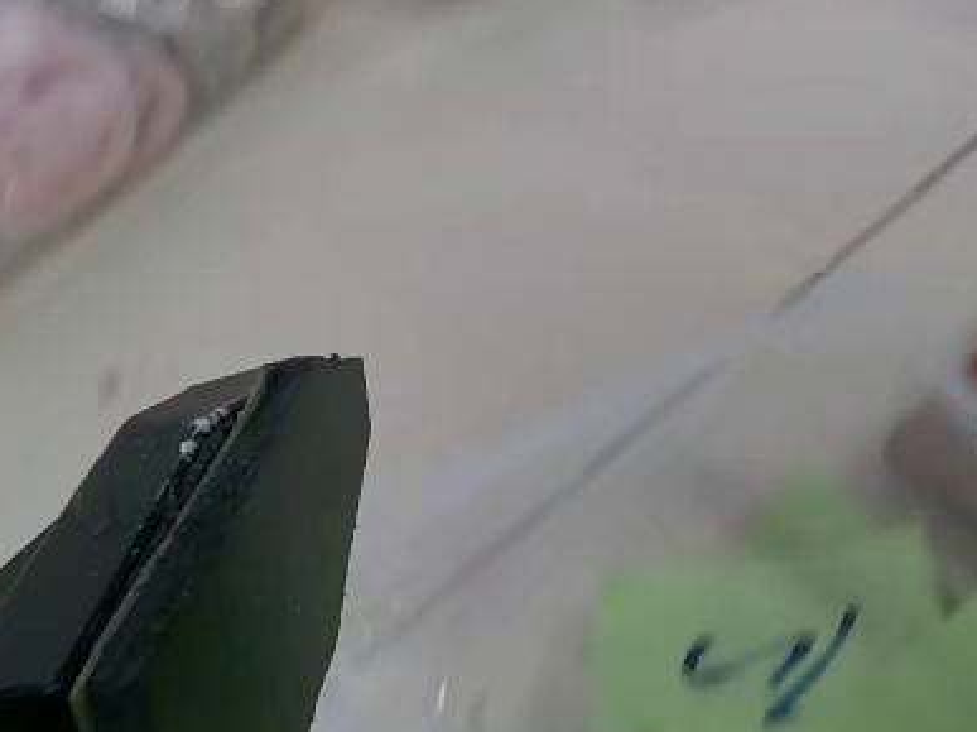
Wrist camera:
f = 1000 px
Input: To pick up the green note at (743, 639), how wide is it across? Round it. Tell me briefly.
Output: About 0.03 metres.
Input: length the green note at (743, 639) please
Round it. Tell me briefly.
Output: Maybe 0.07 metres.
